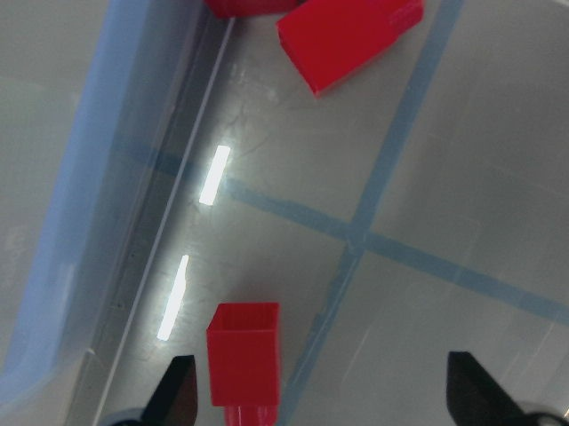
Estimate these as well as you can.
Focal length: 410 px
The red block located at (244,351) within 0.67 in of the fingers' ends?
no
